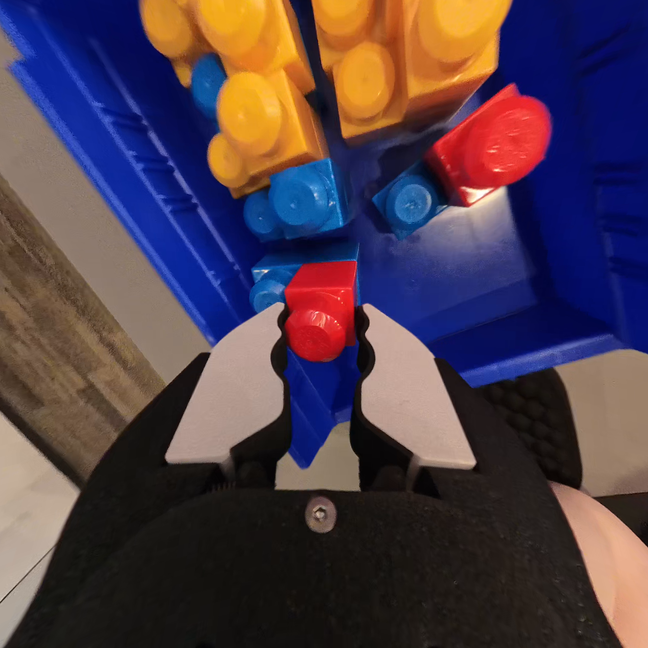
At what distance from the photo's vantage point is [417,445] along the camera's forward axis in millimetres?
66

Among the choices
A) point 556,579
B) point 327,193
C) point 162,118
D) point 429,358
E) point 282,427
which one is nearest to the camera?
point 556,579

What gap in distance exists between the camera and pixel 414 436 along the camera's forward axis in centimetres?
6.8

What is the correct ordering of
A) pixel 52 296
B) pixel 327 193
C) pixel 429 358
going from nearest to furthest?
pixel 429 358
pixel 327 193
pixel 52 296

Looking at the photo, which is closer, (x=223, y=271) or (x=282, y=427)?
(x=282, y=427)

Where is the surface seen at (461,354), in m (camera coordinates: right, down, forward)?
(0.103, 0.023, 0.204)

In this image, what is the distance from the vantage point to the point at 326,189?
0.117 m

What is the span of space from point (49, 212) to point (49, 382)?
6.185ft

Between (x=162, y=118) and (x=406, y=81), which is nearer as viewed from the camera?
(x=406, y=81)

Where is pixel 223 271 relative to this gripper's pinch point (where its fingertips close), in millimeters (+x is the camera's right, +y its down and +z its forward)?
(-63, -26, 29)

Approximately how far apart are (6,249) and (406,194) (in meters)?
1.824

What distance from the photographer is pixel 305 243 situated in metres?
0.206

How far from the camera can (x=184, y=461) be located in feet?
0.201

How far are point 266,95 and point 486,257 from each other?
17.5cm

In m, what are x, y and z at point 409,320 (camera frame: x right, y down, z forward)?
(0.073, -0.003, 0.231)

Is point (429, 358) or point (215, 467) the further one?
point (429, 358)

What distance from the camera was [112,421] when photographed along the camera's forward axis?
157.2cm

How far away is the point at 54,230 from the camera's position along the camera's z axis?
25.8 cm

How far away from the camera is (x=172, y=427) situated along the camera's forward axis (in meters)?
0.068

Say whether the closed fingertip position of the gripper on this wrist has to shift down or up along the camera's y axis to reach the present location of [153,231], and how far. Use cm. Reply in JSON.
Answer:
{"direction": "up", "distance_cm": 4.0}

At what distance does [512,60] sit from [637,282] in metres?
0.130

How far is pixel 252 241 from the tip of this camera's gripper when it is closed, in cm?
9.7

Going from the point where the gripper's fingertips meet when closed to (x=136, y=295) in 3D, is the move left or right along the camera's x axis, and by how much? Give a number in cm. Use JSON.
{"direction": "left", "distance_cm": 18.8}

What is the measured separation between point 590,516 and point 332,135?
1.151ft

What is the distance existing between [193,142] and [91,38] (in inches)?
2.33

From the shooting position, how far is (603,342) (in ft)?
0.530

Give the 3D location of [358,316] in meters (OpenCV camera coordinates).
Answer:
(0.015, -0.003, 0.120)
